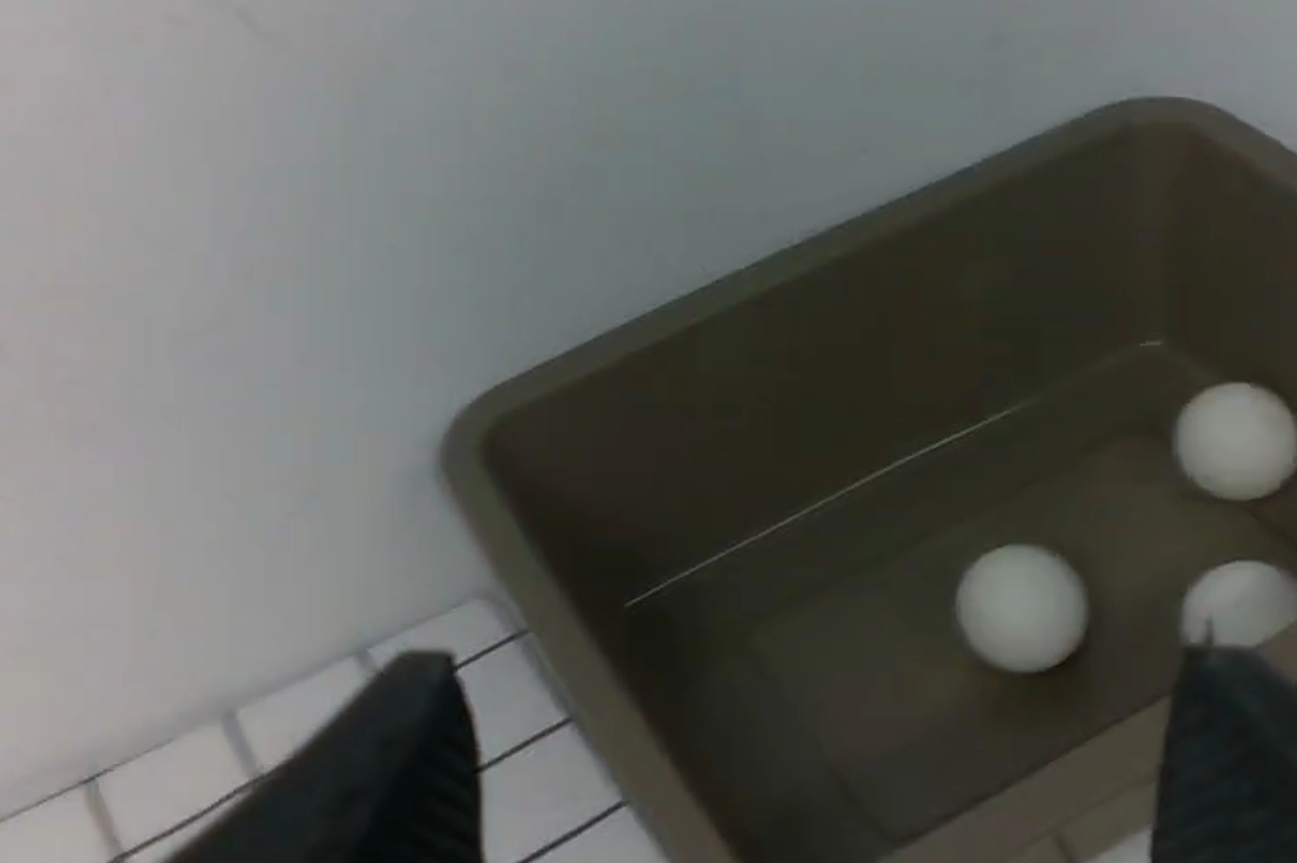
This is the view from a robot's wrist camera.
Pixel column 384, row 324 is 5 inches above the table.
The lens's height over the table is 17 inches.
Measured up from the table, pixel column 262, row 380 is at 5 inches.
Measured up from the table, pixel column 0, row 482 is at 5 inches.
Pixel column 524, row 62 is 8 inches above the table.
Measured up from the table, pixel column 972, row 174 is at 4 inches.
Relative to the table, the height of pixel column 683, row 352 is 3 inches.
